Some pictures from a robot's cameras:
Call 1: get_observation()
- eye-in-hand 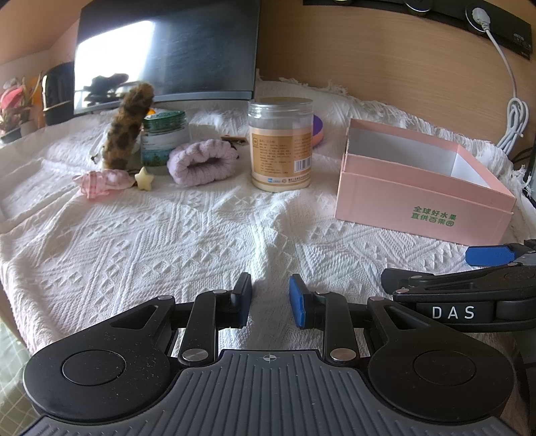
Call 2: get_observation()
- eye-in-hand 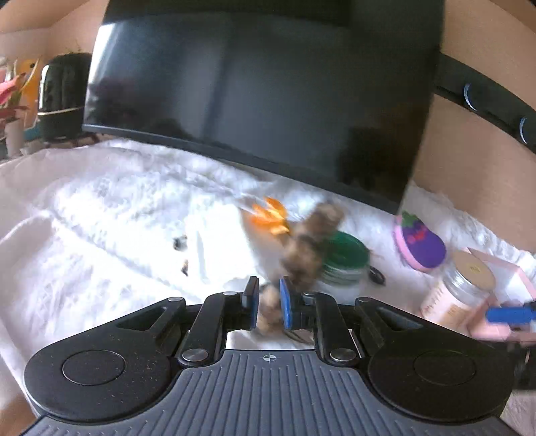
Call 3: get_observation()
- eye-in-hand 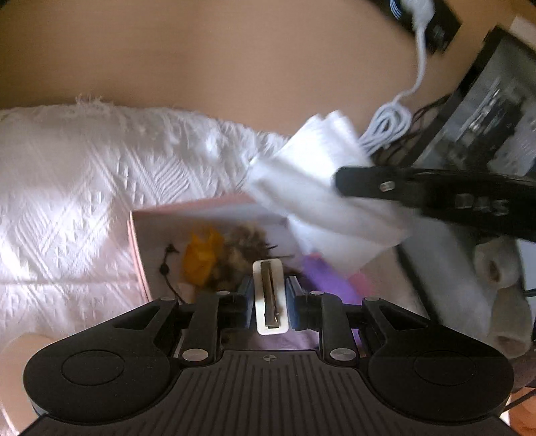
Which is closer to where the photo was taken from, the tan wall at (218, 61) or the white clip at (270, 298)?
The white clip is nearer.

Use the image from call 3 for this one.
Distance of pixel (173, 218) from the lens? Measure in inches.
I'd estimate 8.0 inches.

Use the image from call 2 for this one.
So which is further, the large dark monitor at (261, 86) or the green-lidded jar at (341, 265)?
The large dark monitor.

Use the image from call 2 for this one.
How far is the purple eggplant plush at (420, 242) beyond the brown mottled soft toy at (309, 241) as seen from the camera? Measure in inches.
It's 5.7 inches farther away.

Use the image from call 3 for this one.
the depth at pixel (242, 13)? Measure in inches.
7.0 inches, roughly.

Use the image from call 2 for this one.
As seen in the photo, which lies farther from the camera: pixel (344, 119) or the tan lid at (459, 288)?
Pixel (344, 119) lies farther out.

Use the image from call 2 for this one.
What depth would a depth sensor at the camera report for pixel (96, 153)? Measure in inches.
Roughly 14.3 inches.

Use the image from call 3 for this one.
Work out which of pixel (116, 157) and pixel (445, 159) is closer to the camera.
It looks like pixel (116, 157) is nearer.

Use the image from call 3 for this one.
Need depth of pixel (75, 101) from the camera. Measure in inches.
It's about 6.8 inches away.

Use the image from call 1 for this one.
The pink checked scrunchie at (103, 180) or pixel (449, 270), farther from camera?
The pink checked scrunchie at (103, 180) is further.

